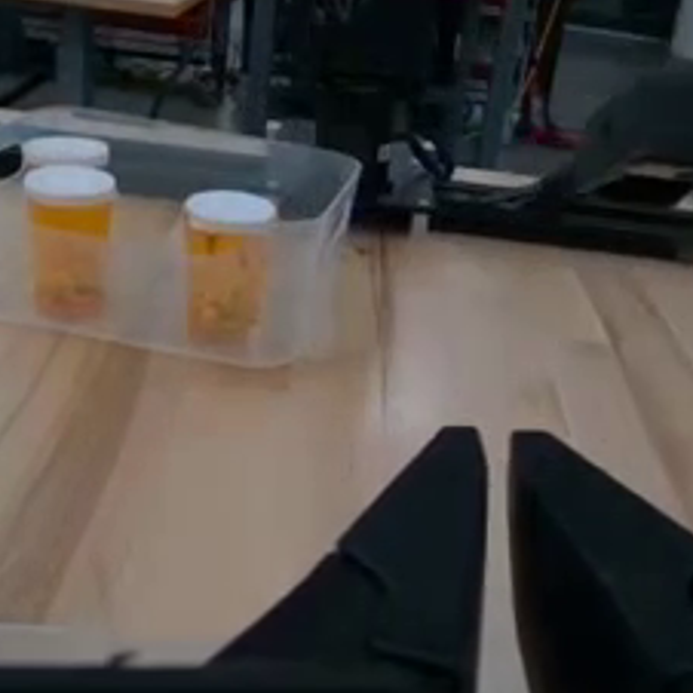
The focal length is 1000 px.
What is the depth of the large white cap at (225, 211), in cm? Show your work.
Actual span ≈ 4.3 cm
Opposite edges: (188, 211), (274, 211)
Apparent span = 274 - 188 = 86 px
Depth = focal length · actual span / apparent span = 1000 · 4.3 / 86 = 50.0 cm
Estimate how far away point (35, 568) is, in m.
0.353
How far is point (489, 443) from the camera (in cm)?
48.3
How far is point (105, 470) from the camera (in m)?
0.415
